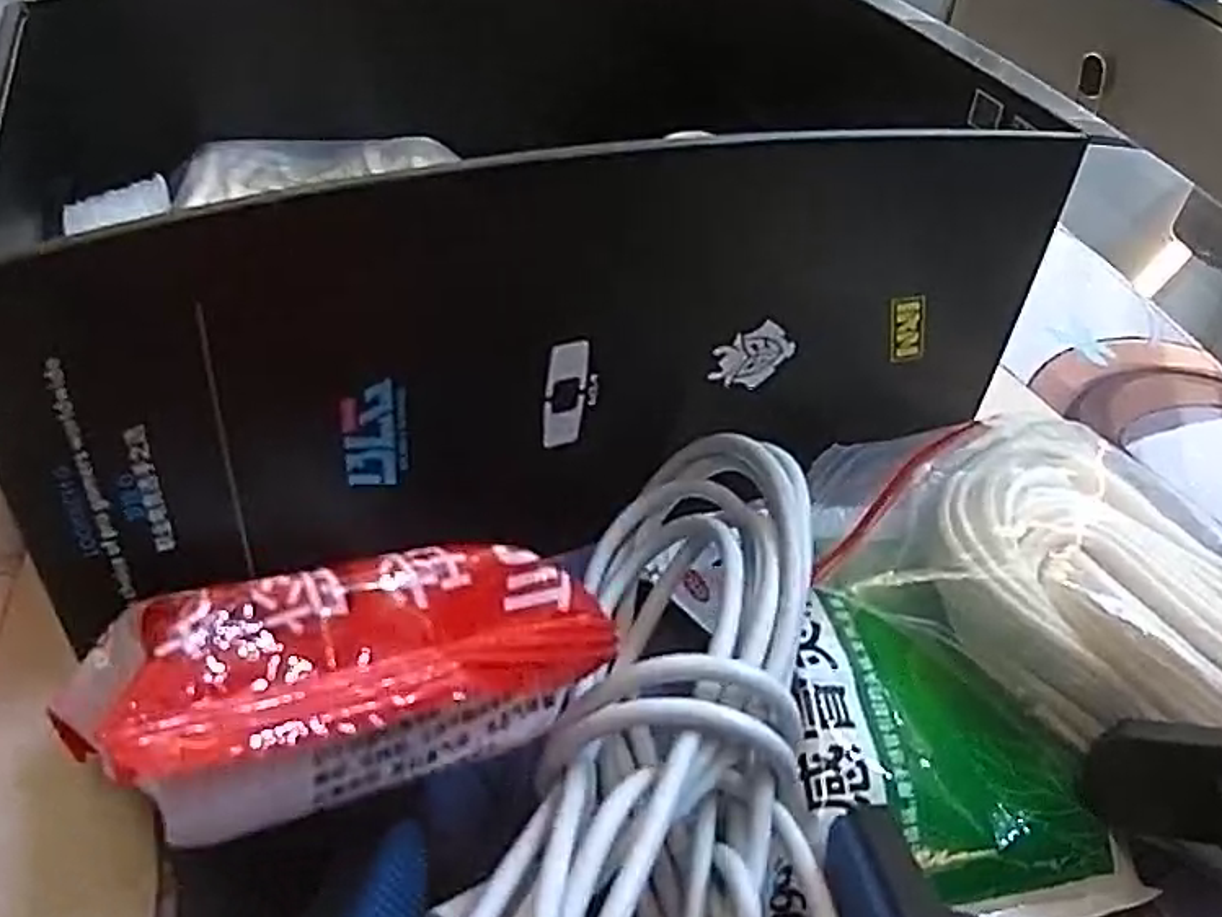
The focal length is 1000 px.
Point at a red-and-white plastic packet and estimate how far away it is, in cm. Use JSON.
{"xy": [287, 695], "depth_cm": 9.2}
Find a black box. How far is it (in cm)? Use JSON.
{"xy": [469, 349], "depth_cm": 13.1}
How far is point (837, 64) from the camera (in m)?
0.203
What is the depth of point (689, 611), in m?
0.148
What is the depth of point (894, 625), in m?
0.151
